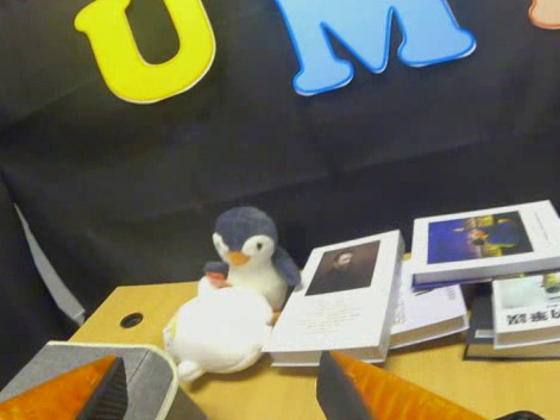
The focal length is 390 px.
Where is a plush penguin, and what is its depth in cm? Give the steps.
Pixel: (255, 267)
Edge pixels: (216, 247), (298, 267)
Size in pixels = √((298 − 216)² + (267 − 247)²) = 84 px
Real size ≈ 13.9 cm
Distance = focal length × real size / size in pixels = 390 × 13.9 / 84 = 64.5 cm
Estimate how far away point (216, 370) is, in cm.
53.0
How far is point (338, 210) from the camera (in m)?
0.787
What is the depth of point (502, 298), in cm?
39.6
